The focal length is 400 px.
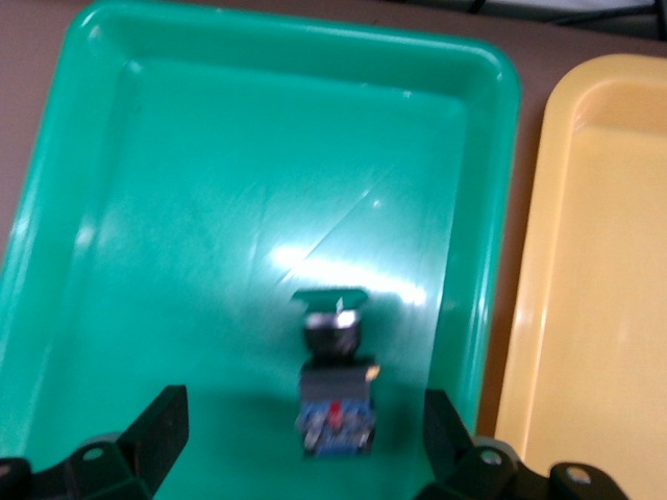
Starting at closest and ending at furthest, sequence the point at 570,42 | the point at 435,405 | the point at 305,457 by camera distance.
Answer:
the point at 435,405
the point at 305,457
the point at 570,42

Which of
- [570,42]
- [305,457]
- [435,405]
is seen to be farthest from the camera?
[570,42]

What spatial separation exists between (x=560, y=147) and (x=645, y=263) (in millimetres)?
81

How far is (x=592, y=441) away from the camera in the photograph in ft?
0.671

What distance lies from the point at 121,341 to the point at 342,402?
0.431 ft

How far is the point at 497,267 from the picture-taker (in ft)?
0.645

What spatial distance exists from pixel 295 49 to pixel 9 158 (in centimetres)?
18.7

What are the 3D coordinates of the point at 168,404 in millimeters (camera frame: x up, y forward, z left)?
(-51, 133, 56)

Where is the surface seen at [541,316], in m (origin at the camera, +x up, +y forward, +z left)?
(-0.030, 0.187, -0.096)

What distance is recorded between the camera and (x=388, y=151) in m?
0.231

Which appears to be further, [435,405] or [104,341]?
[104,341]

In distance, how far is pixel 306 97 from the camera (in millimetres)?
238

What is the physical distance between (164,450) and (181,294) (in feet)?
0.364

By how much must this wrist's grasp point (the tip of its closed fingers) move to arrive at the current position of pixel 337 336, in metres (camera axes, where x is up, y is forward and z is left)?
(0.019, 0.029, -0.011)

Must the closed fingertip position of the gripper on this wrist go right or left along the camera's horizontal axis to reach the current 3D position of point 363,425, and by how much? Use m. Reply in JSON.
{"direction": "right", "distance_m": 0.023}

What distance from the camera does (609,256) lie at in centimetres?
21.6

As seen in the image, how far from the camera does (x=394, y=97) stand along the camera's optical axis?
23.5 centimetres

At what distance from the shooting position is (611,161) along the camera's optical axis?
22.2 centimetres

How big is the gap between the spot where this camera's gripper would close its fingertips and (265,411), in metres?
0.066

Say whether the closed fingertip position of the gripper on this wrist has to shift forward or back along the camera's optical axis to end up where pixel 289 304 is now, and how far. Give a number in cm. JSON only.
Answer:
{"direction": "forward", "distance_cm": 6.0}

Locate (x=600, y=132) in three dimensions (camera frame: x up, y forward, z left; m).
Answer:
(0.067, 0.224, -0.149)

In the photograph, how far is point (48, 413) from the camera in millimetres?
223

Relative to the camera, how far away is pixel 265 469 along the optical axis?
0.213 m

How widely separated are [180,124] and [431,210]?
6.16 inches

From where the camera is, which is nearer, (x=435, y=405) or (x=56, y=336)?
(x=435, y=405)

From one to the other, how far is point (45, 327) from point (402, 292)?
0.200m

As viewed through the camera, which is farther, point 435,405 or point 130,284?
point 130,284
